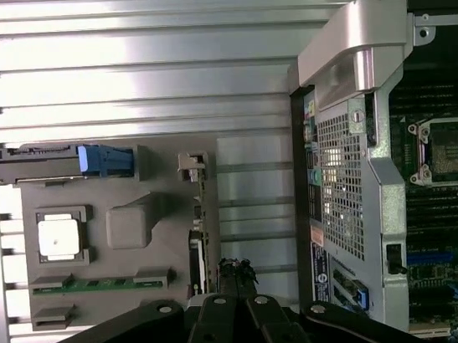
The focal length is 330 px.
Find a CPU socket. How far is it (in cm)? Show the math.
Location: (451, 143)
Endpoints: (447, 118), (450, 185)
Size in pixels = sqrt((450 - 447)^2 + (185 - 118)^2) = 67 px
Real size ≈ 7.4 cm
Depth = focal length * real size / size in pixels = 330 * 7.4 / 67 = 36.4 cm
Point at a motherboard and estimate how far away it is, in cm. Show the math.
Location: (439, 105)
Endpoints: (438, 69), (438, 336)
Size in pixels = 336 - 69 = 267 px
Real size ≈ 29.3 cm
Depth = focal length * real size / size in pixels = 330 * 29.3 / 267 = 36.2 cm
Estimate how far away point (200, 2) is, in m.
0.367
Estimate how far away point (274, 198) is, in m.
0.377
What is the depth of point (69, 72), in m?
0.367
